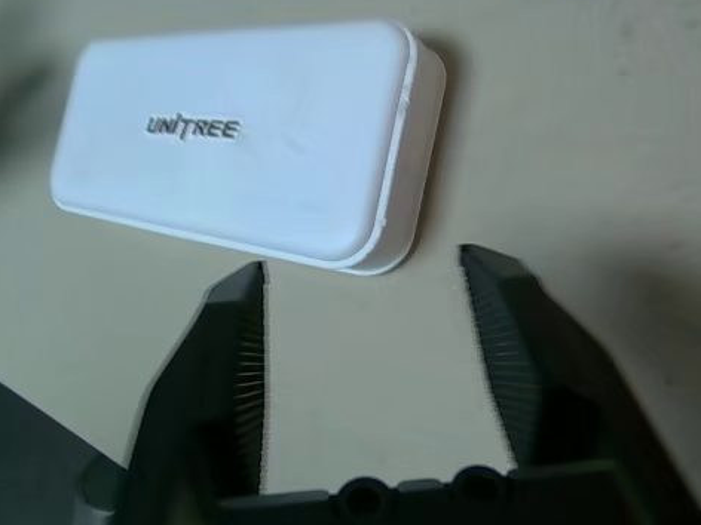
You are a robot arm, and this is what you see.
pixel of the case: (x=250, y=146)
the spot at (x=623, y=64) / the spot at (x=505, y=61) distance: 4.3 cm
